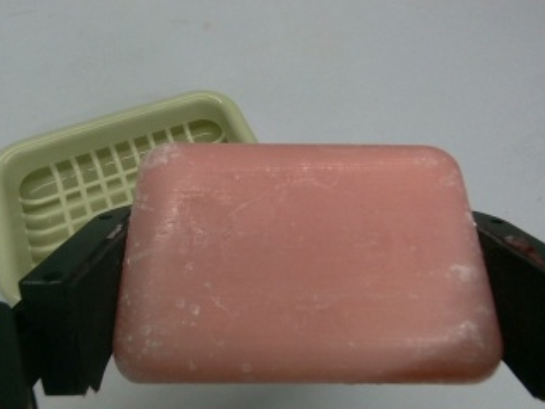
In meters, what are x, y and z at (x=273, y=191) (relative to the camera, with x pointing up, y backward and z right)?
(0.003, -0.077, 0.000)

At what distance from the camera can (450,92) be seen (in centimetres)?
25.6

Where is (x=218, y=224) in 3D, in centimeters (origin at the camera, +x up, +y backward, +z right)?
(-0.4, -7.3, -1.1)

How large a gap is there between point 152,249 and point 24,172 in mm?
137

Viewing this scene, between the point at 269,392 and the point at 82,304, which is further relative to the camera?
the point at 269,392

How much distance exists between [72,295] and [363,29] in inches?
11.11

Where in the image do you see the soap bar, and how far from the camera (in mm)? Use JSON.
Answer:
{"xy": [305, 263], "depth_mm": 71}

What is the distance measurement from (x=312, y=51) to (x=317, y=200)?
0.216m

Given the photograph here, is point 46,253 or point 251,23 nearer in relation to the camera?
point 46,253

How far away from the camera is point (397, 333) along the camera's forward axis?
0.220 feet

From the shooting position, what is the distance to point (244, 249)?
71mm

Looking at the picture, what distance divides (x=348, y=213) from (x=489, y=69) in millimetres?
261

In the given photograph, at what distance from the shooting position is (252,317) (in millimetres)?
67

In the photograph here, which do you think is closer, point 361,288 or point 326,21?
point 361,288

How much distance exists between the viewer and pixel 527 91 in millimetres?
264

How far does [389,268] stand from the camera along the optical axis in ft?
0.235

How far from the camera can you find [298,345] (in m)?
0.065

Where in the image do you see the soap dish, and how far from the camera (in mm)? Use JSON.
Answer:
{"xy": [65, 183], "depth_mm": 177}

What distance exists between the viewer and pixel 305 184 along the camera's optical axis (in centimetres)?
7.7
